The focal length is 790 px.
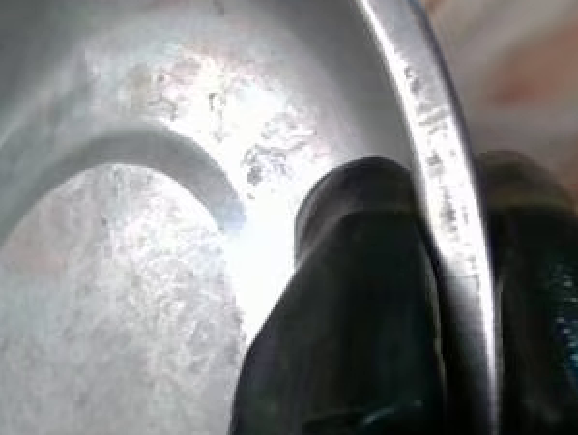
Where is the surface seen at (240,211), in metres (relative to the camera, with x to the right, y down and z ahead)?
(-0.008, -0.001, 0.131)

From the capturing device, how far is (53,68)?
175mm

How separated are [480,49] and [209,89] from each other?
0.237 ft

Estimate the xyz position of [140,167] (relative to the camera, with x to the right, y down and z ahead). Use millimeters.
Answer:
(-29, -10, 153)

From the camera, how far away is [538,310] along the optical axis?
6.2 centimetres

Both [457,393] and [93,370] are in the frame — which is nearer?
[457,393]

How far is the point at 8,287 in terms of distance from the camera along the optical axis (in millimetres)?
177

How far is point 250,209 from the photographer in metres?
0.130

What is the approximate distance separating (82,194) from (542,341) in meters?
0.122

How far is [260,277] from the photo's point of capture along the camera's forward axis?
12.5 centimetres

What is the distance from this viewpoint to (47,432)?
0.152 meters

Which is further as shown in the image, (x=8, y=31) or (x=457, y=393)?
(x=8, y=31)

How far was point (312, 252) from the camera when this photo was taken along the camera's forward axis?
72 mm

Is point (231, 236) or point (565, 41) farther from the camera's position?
point (565, 41)

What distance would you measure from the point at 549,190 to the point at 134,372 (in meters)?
0.086

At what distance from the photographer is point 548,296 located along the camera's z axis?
6.3cm

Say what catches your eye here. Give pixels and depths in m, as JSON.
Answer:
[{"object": "plate", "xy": [91, 298], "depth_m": 0.152}]

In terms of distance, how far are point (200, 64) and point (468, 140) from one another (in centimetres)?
8.1
